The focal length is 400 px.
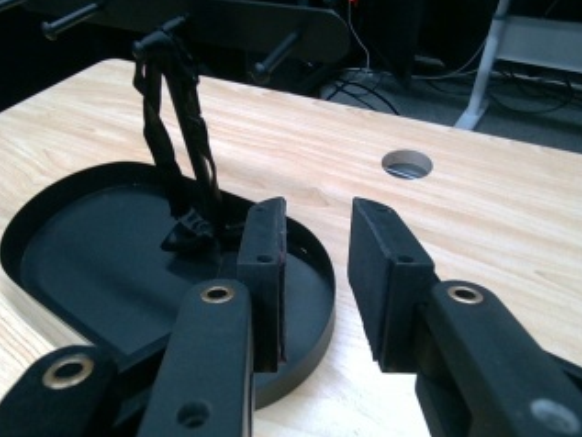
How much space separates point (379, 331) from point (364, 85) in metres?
1.897

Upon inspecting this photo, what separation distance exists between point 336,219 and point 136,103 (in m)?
0.353

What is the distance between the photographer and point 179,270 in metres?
0.322

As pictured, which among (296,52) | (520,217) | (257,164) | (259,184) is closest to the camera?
(296,52)

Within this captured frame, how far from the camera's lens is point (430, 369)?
0.236 ft

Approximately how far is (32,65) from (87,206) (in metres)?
0.897

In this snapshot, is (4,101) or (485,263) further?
(4,101)

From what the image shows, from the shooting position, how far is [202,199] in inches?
12.18

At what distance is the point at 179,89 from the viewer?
0.786 ft

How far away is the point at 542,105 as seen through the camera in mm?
1647

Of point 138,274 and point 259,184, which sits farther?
point 259,184

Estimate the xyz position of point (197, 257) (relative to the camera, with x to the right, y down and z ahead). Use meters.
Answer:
(-0.078, 0.033, 0.330)

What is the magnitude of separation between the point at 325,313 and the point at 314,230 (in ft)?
0.275

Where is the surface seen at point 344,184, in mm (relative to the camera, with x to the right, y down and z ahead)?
(51, -33, 386)

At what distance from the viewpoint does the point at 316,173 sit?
40.2cm

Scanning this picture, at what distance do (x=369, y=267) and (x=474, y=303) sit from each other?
0.024m

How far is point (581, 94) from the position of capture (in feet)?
5.531

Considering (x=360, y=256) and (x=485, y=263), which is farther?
(x=485, y=263)

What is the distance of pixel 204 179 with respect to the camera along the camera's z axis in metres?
0.296

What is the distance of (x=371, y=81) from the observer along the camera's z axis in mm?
1866

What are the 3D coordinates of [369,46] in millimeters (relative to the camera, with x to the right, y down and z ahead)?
(363, -790, 1835)

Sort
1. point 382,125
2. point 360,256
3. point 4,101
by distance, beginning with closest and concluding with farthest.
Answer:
point 360,256
point 382,125
point 4,101

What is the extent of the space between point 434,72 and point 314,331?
188.5 cm
